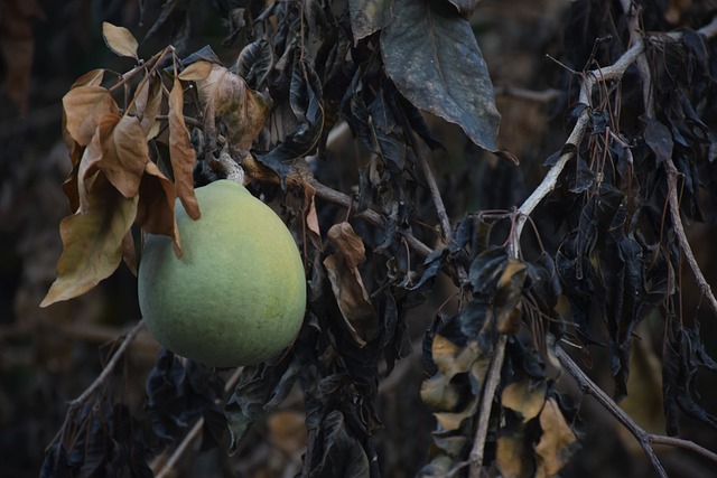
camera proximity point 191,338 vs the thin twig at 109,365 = Point 191,338.
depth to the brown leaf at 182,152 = 78.5 cm.
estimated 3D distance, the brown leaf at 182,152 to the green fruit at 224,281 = 7.0 cm.
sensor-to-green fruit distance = 78.6 cm.
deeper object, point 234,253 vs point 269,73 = Point 269,73.
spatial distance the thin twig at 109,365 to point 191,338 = 26.4 cm.
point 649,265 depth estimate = 91.2 cm.
